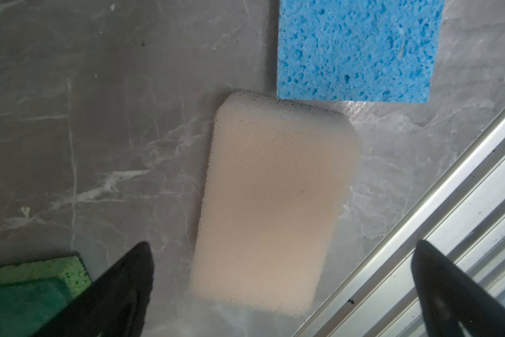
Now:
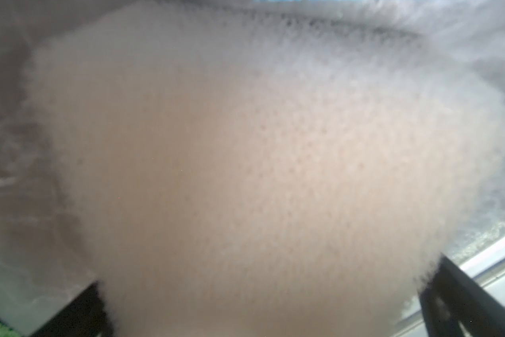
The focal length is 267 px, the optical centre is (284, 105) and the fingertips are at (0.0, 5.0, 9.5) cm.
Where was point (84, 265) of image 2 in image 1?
[163, 231]
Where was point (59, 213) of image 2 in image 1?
[162, 193]
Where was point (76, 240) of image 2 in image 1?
[165, 212]
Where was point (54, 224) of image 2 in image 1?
[157, 200]
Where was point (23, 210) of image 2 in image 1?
[144, 190]
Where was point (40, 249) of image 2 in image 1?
[141, 218]
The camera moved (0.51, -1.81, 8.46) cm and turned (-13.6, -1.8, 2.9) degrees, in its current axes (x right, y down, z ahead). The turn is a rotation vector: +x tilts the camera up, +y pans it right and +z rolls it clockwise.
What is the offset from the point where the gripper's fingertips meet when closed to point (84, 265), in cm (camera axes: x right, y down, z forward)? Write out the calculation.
Match in image 1: (163, 231)
Lens distortion: small
Corrected for the turn = (163, 231) rotated by (13.6, 1.8, -2.9) degrees = (186, 164)
Parallax in x = 186 − 84 = 102 px
Pixels from centre = 186 − 284 = -98 px
Depth = (focal length × move right − pixels from centre × move ahead) / parallax = (267 × 0.51 − (-98) × 8.46) / 102 = (136.17 − (-829.08)) / 102 = 965.25 / 102 = 9.5 cm
Right of the camera ≈ -7.1 cm
Down from the camera ≈ 5.3 cm
From the fingertips = (right, down, depth) − fingertips = (-7.1, 5.3, 9.5) − (0.0, 5.0, 9.5) = (-7.1, 0.3, 0.0) cm
Between the fingers? no
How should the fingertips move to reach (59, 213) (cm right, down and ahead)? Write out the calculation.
Match in image 1: (162, 193)
Lens distortion: small
Corrected for the turn = (162, 193) rotated by (13.6, 1.8, -2.9) degrees = (180, 131)
Parallax in x = 180 − 59 = 121 px
Pixels from centre = 180 − 284 = -104 px
Depth = (focal length × move right − pixels from centre × move ahead) / parallax = (267 × 0.51 − (-104) × 8.46) / 121 = (136.17 − (-879.84)) / 121 = 1016.01 / 121 = 8.4 cm
Right of the camera ≈ -7.1 cm
Down from the camera ≈ 3.2 cm
From the fingertips = (right, down, depth) − fingertips = (-7.1, 3.2, 8.4) − (0.0, 5.0, 9.5) = (-7.1, -1.8, -1.1) cm
Between the fingers? no
